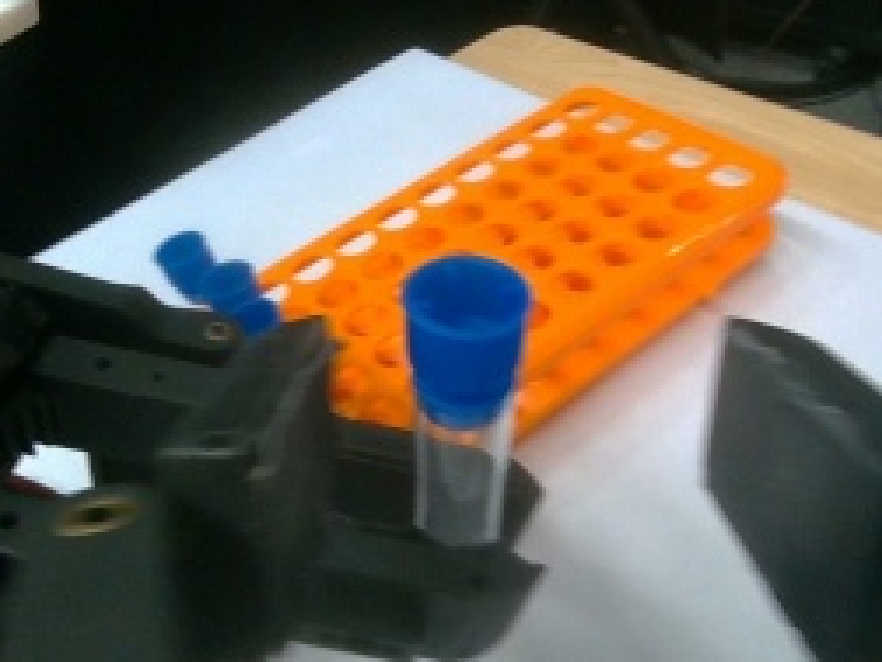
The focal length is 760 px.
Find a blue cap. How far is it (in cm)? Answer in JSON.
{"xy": [467, 295], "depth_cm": 9.5}
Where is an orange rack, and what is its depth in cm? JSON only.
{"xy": [610, 197], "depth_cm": 32.3}
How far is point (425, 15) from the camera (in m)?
1.404
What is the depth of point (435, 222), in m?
0.332
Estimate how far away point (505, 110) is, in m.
0.480
